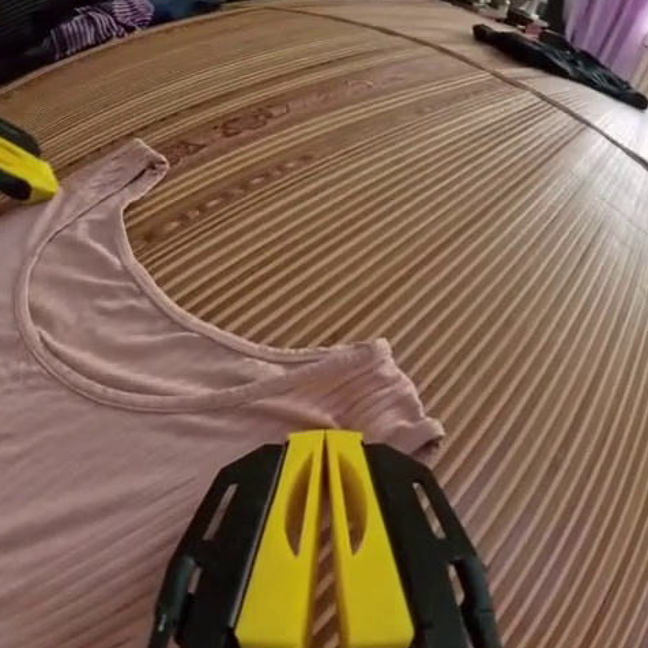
pixel (479, 501) range from camera (cm) = 19.2
camera range to pixel (218, 266) (cm) = 28.3
lens-to-pixel (488, 157) distance (cm) = 42.7
estimated 3D distance, pixel (34, 260) to pixel (218, 266) (cm) = 16.9
pixel (143, 91)-pixel (512, 331) closer to camera = pixel (512, 331)
